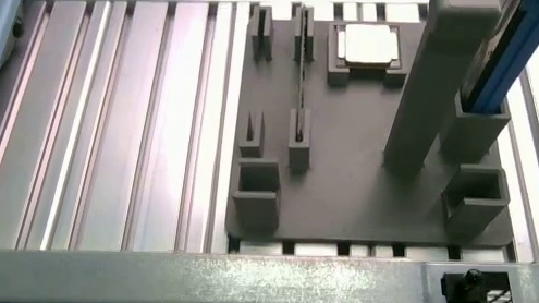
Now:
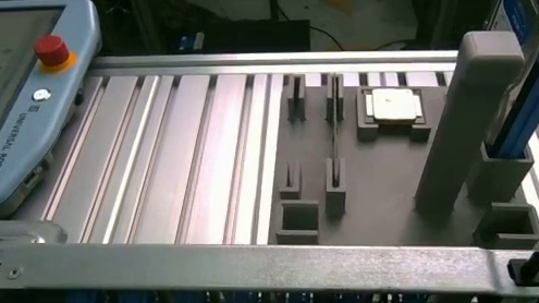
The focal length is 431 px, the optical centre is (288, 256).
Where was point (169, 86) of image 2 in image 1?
[122, 14]
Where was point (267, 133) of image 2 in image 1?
[230, 74]
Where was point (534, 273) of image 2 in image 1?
[467, 290]
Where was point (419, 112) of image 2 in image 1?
[395, 54]
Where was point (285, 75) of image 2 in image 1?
[252, 4]
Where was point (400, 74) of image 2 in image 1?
[379, 6]
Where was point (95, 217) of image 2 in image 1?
[44, 169]
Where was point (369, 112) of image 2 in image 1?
[341, 54]
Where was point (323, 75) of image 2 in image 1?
[294, 6]
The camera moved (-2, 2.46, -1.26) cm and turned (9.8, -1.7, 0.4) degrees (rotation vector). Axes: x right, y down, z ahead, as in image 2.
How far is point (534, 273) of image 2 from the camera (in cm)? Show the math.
Match in image 1: (467, 290)
Lens distortion: small
Without the rotation = (467, 290) rotated by (-9.8, 1.7, -0.4) degrees = (488, 366)
Shift in y = 366 - 273 = 93 px
Pixels from centre = 366 - 256 = 110 px
Depth = (focal length * move down - pixels from centre * move ahead) / shift = (431 * 2.46 - 110 * (-1.26)) / 93 = (1060.26 - (-138.6)) / 93 = 1198.86 / 93 = 12.9 cm
